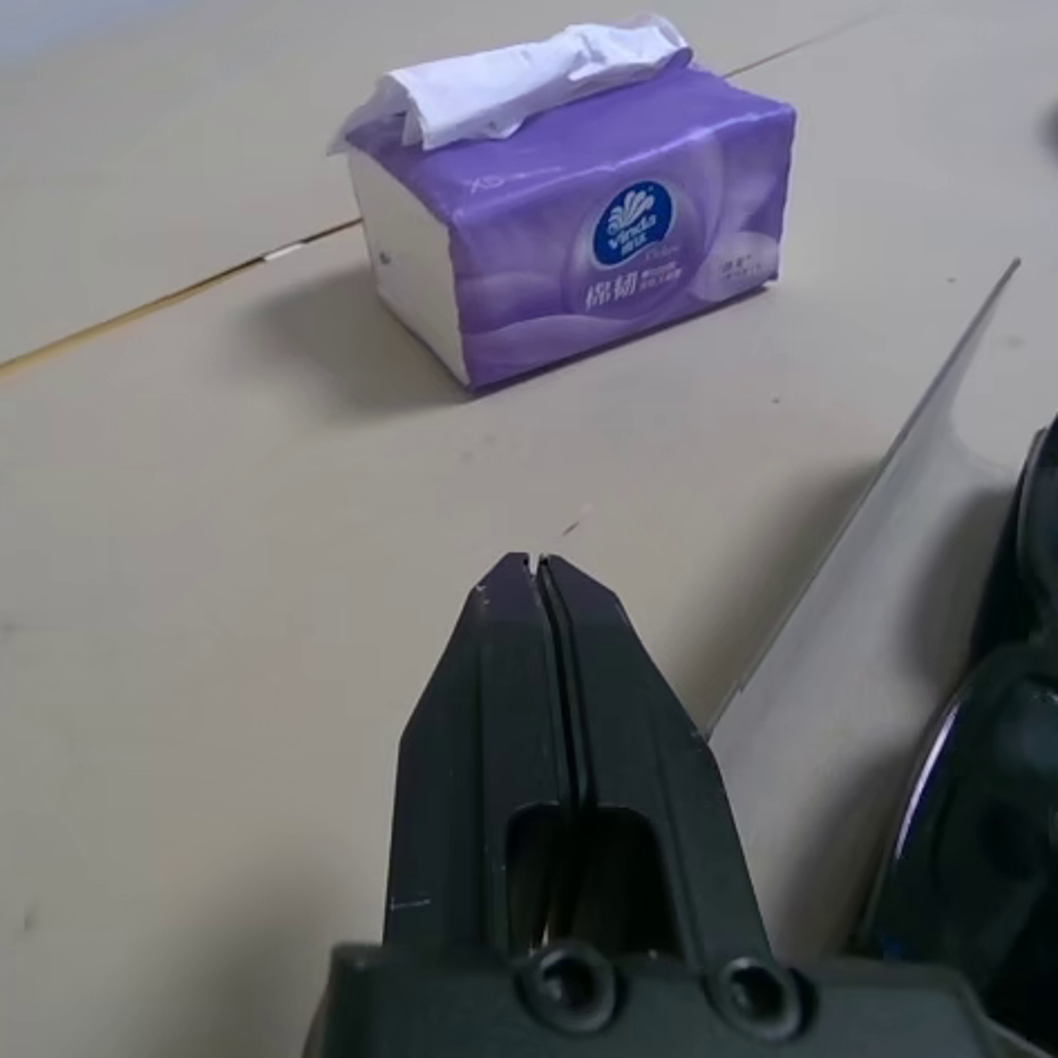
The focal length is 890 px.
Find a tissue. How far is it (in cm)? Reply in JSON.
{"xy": [555, 240], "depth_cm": 25.9}
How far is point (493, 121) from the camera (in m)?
0.270
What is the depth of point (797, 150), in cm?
39.1
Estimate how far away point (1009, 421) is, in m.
0.243
